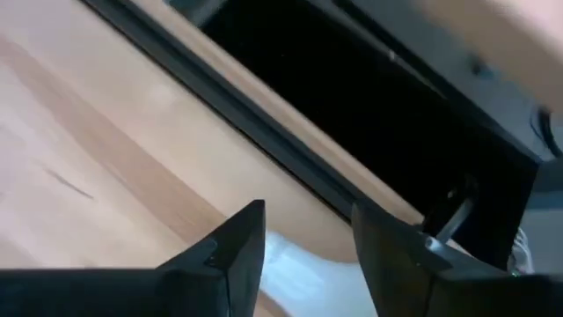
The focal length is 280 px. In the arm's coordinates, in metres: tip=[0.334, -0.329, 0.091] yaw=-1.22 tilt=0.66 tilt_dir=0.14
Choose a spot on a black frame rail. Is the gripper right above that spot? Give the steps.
Black frame rail: pixel (263, 114)
Spot straight below the gripper: (283, 221)
Error right in the image ≈ -0.016 m
Error up in the image ≈ 0.063 m
Image right, in the arm's axes = (cos(yaw), sin(yaw)) = (cos(-1.22), sin(-1.22)) = (0.344, -0.939)
Image up, in the arm's axes = (-sin(yaw), cos(yaw)) = (0.939, 0.344)
Move = error right · image right + error up · image up = -0.016 · (0.344, -0.939) + 0.063 · (0.939, 0.344) = (0.054, 0.037) m
Goal = tip + move = (0.334, -0.329) + (0.054, 0.037) = (0.388, -0.292) m
Length of the move = √(0.054² + 0.037²) = 0.065 m
Lined up (within 0.02 m)? 0.065 ≥ 0.02, so no
